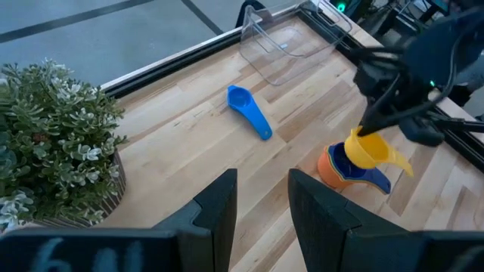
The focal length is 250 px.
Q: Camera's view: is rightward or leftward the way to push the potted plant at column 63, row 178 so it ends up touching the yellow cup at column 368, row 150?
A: rightward
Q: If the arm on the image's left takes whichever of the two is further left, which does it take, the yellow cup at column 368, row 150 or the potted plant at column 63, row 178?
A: the potted plant
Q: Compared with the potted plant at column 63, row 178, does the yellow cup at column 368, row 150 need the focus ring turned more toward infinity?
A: yes
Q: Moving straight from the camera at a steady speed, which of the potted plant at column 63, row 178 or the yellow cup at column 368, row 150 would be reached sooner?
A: the potted plant
